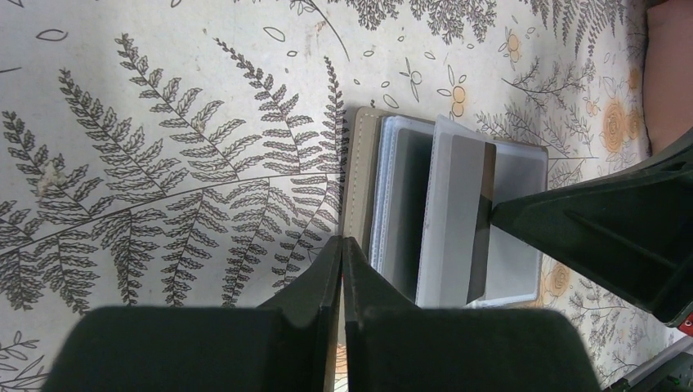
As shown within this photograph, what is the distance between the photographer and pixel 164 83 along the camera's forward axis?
0.371 feet

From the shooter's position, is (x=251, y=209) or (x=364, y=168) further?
(x=364, y=168)

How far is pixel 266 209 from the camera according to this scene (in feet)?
0.44

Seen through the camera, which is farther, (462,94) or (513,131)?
(513,131)

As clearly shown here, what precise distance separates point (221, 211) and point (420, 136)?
0.300 ft

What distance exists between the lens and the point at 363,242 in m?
0.15

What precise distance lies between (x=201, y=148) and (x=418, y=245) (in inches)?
4.06

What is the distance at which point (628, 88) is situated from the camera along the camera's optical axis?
0.30 metres

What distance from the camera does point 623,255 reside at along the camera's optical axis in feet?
0.56

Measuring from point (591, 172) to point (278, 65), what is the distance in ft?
0.86

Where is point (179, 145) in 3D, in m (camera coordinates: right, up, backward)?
(-0.056, 0.018, -0.116)

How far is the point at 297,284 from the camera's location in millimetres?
93

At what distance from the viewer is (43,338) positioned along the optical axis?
100mm

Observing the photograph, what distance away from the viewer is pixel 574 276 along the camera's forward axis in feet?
0.89

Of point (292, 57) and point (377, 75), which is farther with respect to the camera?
point (377, 75)

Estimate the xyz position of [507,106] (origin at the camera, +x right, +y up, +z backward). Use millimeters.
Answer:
(96, 57, -212)

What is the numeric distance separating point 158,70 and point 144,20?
15mm
